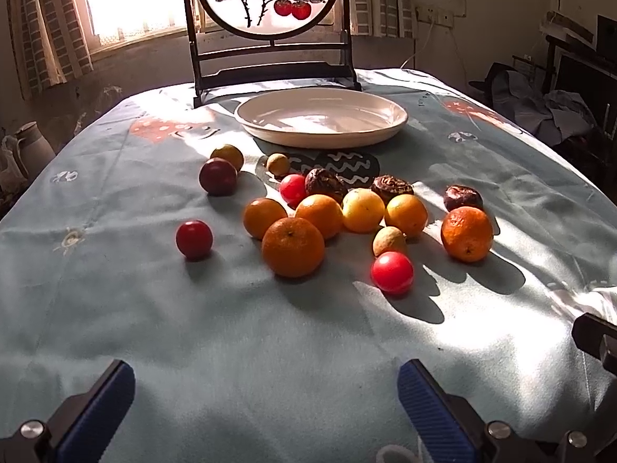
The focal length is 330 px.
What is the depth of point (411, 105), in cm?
51.6
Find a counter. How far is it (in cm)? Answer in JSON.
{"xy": [265, 357], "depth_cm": 18.7}
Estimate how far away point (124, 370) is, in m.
0.11
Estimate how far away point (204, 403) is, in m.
0.16
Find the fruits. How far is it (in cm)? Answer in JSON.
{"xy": [338, 223], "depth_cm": 25.1}
